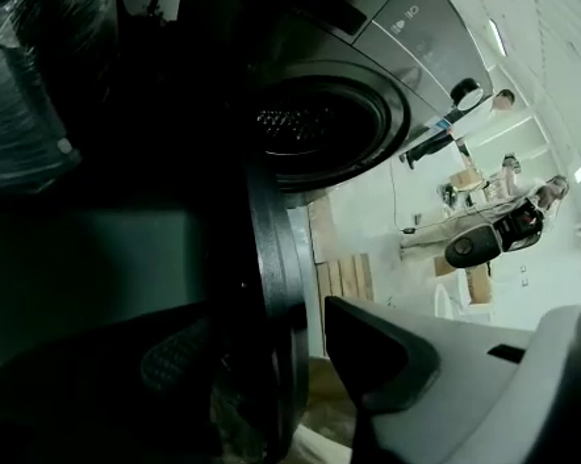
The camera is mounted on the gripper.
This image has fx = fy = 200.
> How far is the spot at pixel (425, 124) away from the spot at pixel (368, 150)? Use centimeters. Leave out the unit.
14.6
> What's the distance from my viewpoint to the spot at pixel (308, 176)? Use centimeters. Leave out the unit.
58.9
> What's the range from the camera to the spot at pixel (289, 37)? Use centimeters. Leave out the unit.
16.8
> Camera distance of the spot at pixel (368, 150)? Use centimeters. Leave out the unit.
46.1
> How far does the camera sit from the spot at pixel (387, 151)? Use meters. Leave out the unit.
0.463
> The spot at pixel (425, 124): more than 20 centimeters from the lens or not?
yes
